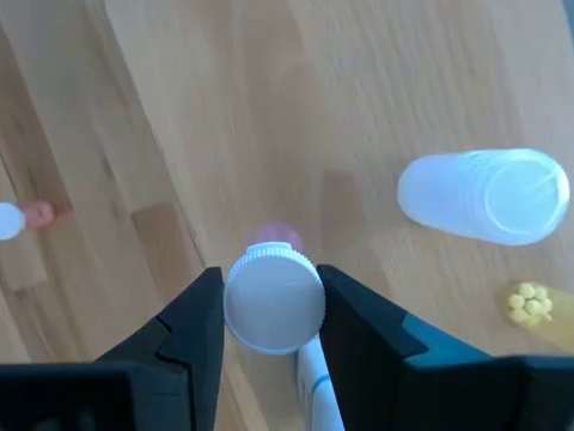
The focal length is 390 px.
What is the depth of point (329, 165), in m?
0.186
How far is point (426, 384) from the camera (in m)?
0.053
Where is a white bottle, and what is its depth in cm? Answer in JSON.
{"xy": [483, 195], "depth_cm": 12.6}
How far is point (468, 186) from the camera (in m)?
0.131
